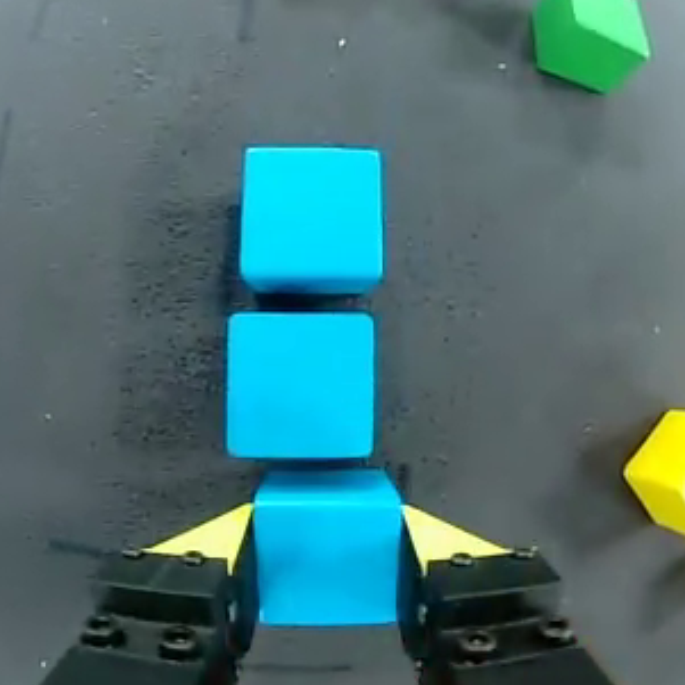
To push the green cube at pixel x=590, y=37 out of the shot without it ever being centred, should the camera turn right or left?
[A] left
[B] right
Answer: A
Reading the scene right to left like a line of text, which comes first, the green cube at pixel x=590, y=37 or the blue cube at pixel x=312, y=235?
[A] the blue cube
[B] the green cube
Answer: B
